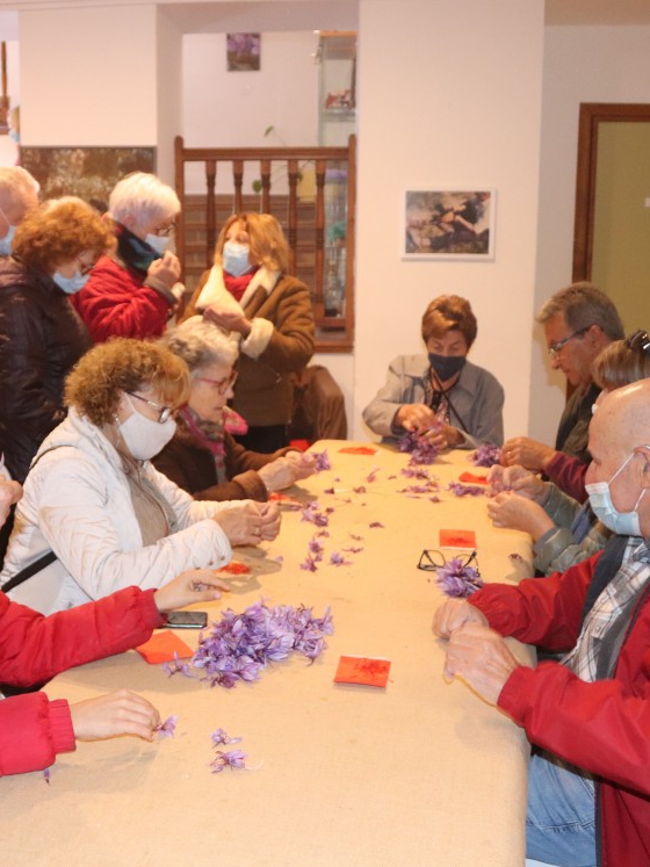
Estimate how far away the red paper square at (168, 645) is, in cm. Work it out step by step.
Opposite edges: (136, 651), (193, 651)
Physical span ≈ 11.5 cm
Apparent span = 193 − 136 = 57 px
Focal length ≈ 1060 px
Depth = focal length × physical span / apparent span = 1060 × 11.5 / 57 = 213.9 cm
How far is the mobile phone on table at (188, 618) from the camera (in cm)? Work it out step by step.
Opposite edges: (165, 619), (208, 620)
Physical span ≈ 9.2 cm
Apparent span = √((208 − 165)² + (620 − 619)²) = 43 px
Depth = focal length × physical span / apparent span = 1060 × 9.2 / 43 = 226.8 cm
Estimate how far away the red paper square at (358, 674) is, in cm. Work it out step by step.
Opposite edges: (336, 669), (389, 674)
Physical span ≈ 9.9 cm
Apparent span = √((389 − 336)² + (674 − 669)²) = 53 px
Depth = focal length × physical span / apparent span = 1060 × 9.9 / 53 = 198.0 cm
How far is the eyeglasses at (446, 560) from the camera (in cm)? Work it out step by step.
Opposite edges: (416, 564), (478, 562)
Physical span ≈ 16.2 cm
Apparent span = √((478 − 416)² + (564 − 562)²) = 62 px
Depth = focal length × physical span / apparent span = 1060 × 16.2 / 62 = 277.0 cm
